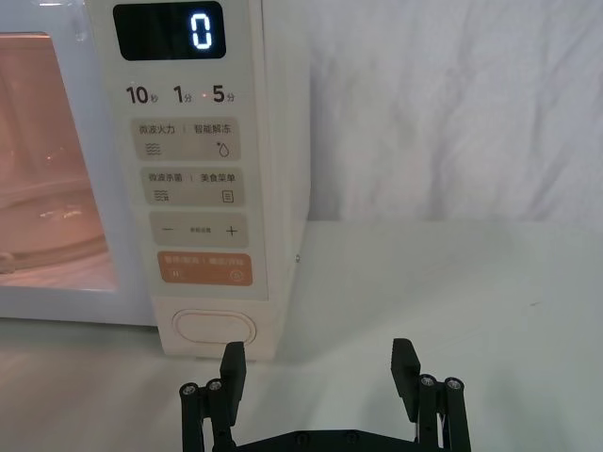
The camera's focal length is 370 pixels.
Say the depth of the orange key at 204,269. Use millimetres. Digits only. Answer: 225
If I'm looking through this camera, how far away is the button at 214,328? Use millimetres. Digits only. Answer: 245
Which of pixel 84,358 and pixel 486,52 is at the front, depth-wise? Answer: pixel 84,358
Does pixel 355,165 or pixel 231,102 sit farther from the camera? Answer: pixel 355,165
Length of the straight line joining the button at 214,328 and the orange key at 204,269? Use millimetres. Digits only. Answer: 45
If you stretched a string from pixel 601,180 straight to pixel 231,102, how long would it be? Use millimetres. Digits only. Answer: 565
